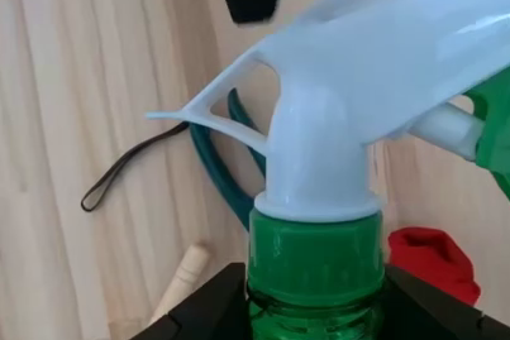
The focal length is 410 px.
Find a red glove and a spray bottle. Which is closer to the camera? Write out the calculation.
Red glove: at (427, 254), depth ≈ 25.5 cm
Spray bottle: at (398, 46), depth ≈ 7.3 cm
Comparison: 7.3 < 25.5
Closer to the camera: spray bottle
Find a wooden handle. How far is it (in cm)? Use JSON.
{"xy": [185, 279], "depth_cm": 29.8}
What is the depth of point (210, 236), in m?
0.310
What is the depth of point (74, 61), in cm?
30.9
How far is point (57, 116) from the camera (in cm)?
31.2
